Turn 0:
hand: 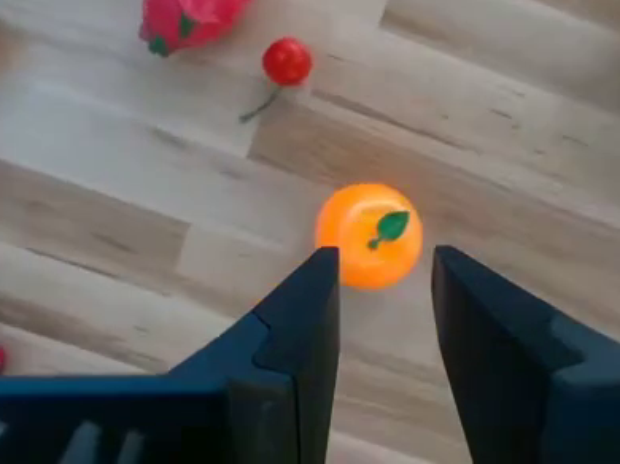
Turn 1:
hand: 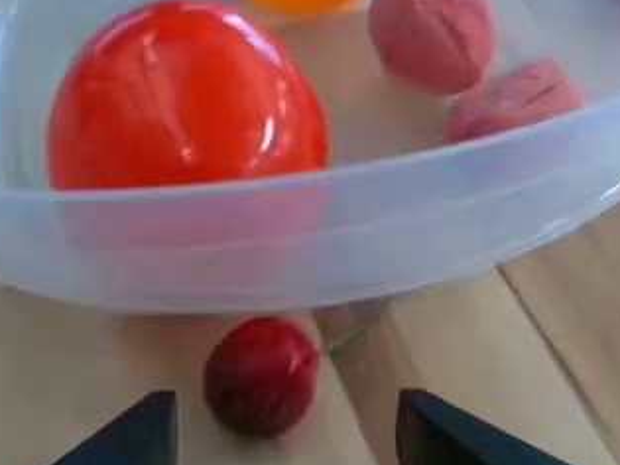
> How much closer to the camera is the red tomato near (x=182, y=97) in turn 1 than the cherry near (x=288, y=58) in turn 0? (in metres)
0.150 m.
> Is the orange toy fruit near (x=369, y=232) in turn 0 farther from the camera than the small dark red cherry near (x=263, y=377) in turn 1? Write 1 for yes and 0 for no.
1
